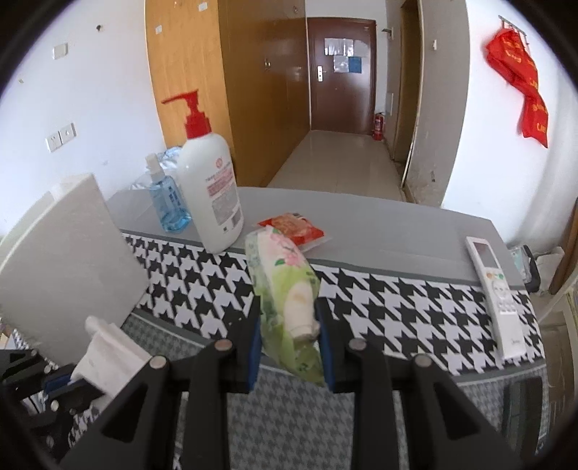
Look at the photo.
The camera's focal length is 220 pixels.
### For this image, is the spot at pixel x=344, y=221 less than 21 cm away from the camera? Return a boolean.
False

### For this image, is the spot at pixel x=288, y=71 less than 360 cm away from the camera? Return a boolean.
True

### For this image, is the spot at pixel x=246, y=404 less than 7 cm away from the camera? Return a boolean.
False

### For this image, is the spot at pixel x=114, y=142 less than 200 cm away from the camera? Return a boolean.
True

